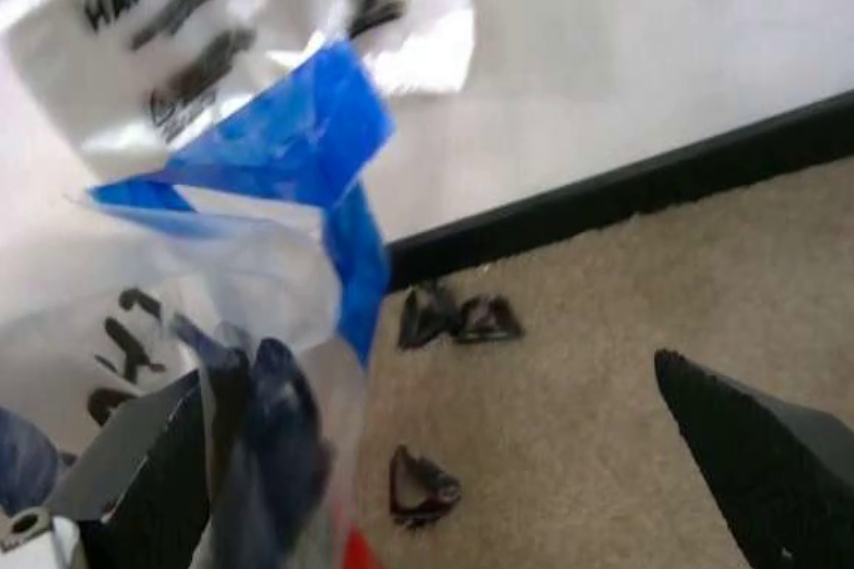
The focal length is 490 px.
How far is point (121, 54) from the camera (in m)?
0.344
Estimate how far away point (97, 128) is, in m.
0.363
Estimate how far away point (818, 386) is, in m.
0.363
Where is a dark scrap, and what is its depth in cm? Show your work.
Position in the image: (441, 486)
Edge pixels: (389, 477), (448, 511)
Apparent size = √((448 − 389)² + (511 − 477)²) = 68 px
Real size ≈ 6.2 cm
Distance = focal length × real size / apparent size = 490 × 6.2 / 68 = 44.7 cm
